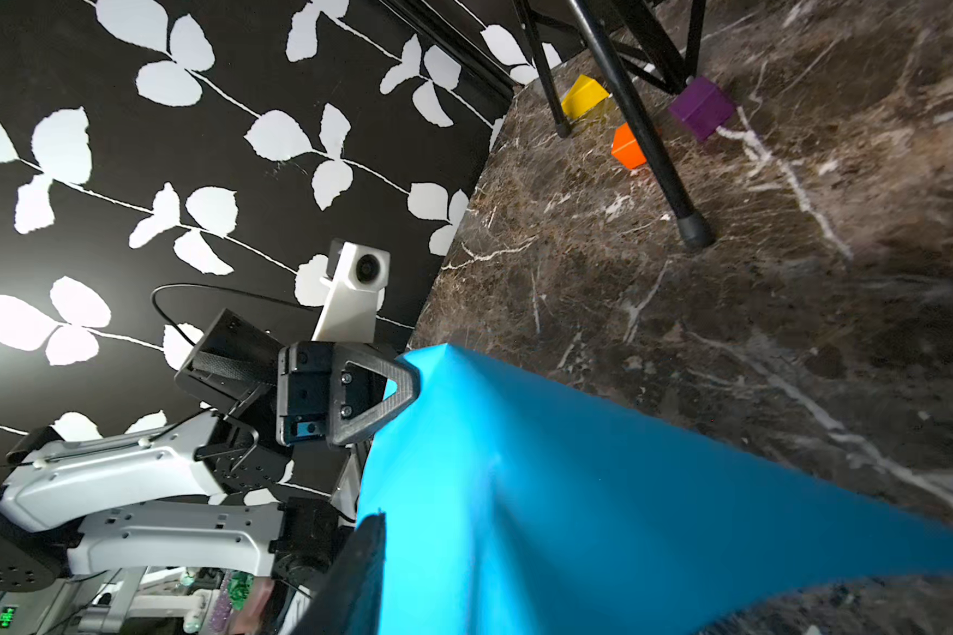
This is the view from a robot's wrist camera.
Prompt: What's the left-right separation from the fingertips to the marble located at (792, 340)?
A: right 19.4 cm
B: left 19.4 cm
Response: A: right 19.4 cm

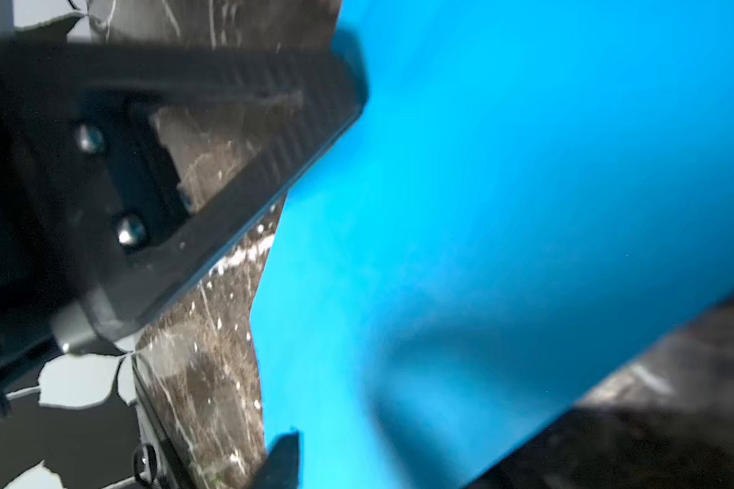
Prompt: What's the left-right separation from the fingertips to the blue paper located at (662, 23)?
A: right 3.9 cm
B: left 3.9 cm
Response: A: right 3.9 cm

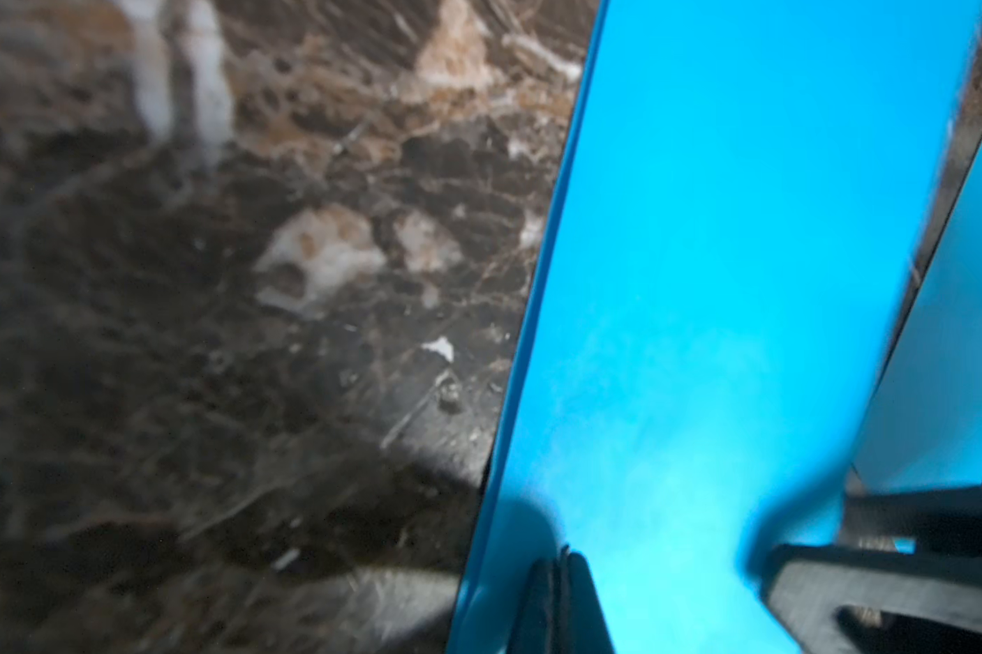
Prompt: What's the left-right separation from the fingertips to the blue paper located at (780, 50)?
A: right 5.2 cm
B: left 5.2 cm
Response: A: right 5.2 cm

